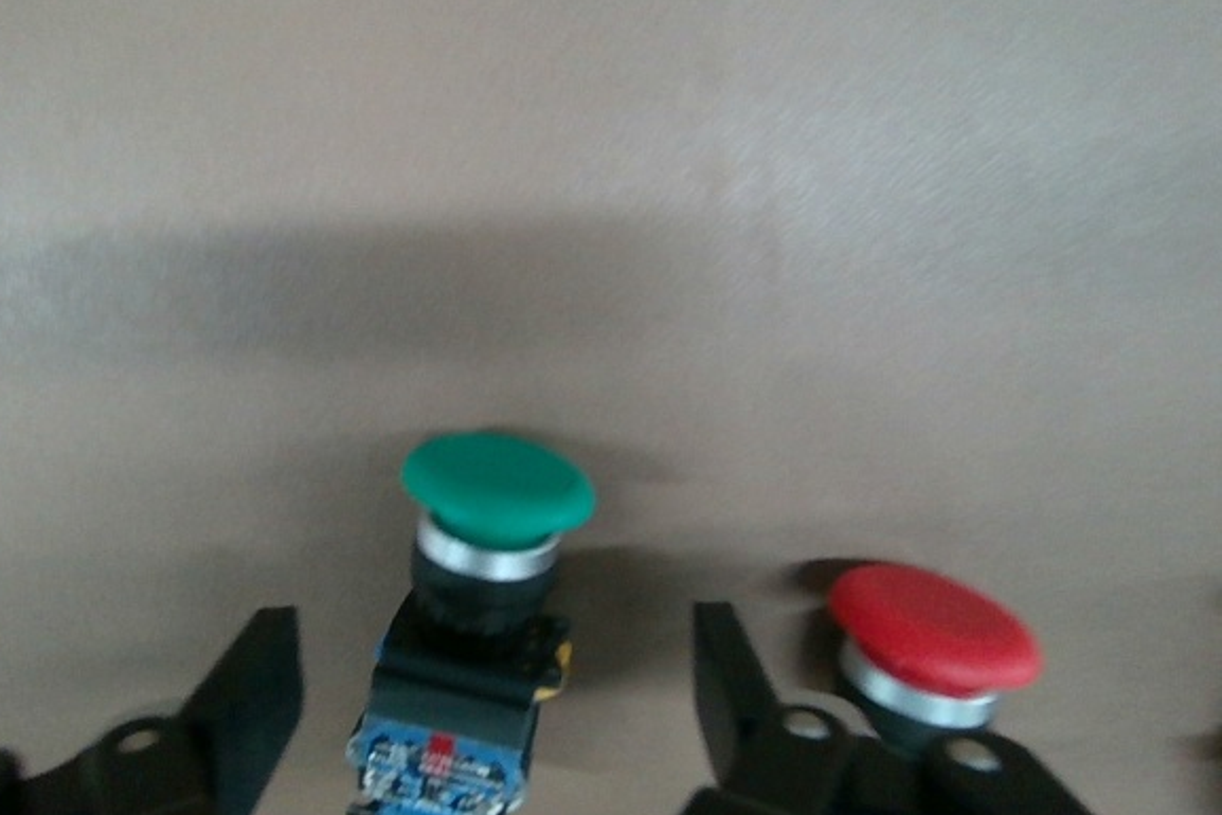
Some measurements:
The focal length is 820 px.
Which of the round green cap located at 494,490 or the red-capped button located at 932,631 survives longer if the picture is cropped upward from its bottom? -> the round green cap
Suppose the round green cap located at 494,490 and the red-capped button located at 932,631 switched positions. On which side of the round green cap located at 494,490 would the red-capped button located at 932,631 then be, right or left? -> left
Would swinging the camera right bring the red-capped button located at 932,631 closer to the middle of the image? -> yes
